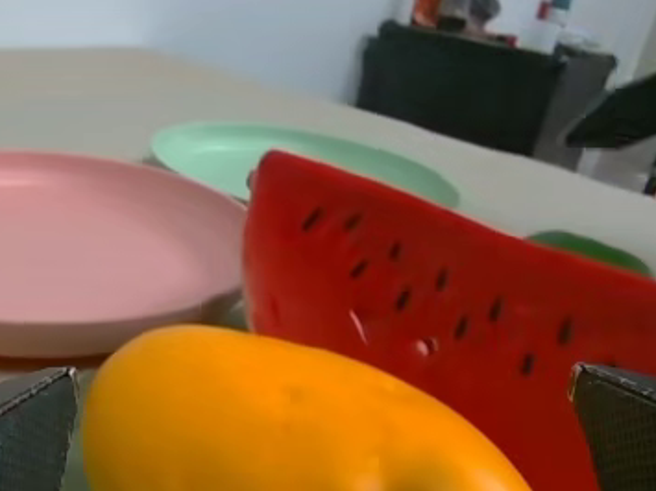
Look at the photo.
Now find how far the surface at (12, 436) is from the surface at (274, 192).
[a] 64.9 cm
[b] 15.8 cm
[c] 32.0 cm
[d] 7.8 cm
Answer: b
How far away does the surface at (265, 179) sit from the point where this was shot?
[a] 39.2 cm
[b] 7.8 cm
[c] 13.3 cm
[d] 22.9 cm
Answer: d
Work out how far the surface at (12, 436) is from the camera's viewpoint.
[a] 7.4 cm
[b] 3.6 cm
[c] 15.1 cm
Answer: a
How far away does the surface at (274, 192) sit from the point where this was shot?
[a] 22.6 cm
[b] 10.3 cm
[c] 108.1 cm
[d] 49.4 cm
Answer: a
